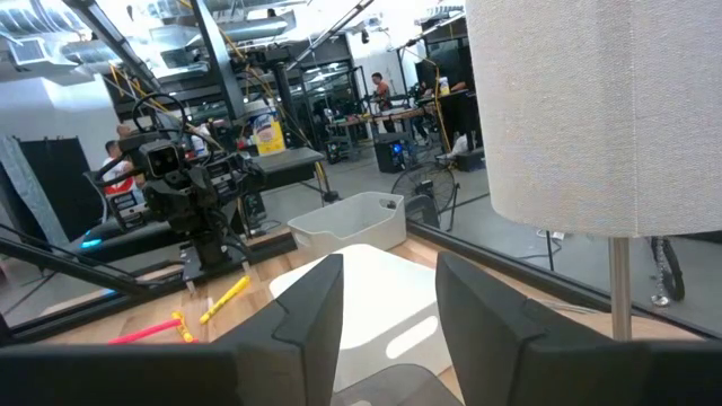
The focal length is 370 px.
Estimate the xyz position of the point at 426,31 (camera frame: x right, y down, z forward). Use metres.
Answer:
(0.922, -2.310, 4.820)

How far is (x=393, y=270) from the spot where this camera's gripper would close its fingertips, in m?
0.302

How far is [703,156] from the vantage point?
157 mm

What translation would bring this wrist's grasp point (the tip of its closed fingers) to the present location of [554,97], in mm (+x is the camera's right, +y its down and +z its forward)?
(88, -73, 73)

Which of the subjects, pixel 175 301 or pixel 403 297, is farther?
pixel 175 301

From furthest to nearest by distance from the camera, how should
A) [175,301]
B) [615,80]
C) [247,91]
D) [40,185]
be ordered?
[40,185]
[247,91]
[175,301]
[615,80]

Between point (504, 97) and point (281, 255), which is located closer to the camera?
point (504, 97)

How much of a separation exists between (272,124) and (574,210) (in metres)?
1.362

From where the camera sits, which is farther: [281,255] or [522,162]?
[281,255]

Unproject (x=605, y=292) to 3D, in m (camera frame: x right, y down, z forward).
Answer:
(0.272, 0.096, 0.397)

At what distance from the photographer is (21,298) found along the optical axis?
3.600m

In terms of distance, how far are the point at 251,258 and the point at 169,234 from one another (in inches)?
15.93

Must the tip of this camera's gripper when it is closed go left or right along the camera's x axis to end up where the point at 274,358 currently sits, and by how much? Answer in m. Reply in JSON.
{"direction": "left", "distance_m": 0.020}

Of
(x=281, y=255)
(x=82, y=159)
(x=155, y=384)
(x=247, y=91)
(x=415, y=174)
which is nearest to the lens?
(x=155, y=384)

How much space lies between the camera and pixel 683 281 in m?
1.708

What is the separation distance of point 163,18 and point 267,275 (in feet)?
17.142

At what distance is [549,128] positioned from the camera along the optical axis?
0.190 metres

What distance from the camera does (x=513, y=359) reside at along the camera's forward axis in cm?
6.4

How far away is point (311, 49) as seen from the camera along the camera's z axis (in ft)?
17.000

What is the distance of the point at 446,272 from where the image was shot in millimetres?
94

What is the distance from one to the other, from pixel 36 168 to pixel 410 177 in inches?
189.76

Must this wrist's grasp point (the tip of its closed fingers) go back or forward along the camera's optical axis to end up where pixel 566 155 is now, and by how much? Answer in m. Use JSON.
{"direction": "forward", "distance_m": 0.074}

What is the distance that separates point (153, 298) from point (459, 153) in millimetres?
4590

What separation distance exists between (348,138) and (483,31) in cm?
548.5

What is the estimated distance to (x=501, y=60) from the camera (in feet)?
0.677

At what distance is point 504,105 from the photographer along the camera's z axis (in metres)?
0.214

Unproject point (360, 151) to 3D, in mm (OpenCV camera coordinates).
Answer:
(48, -842, 5745)
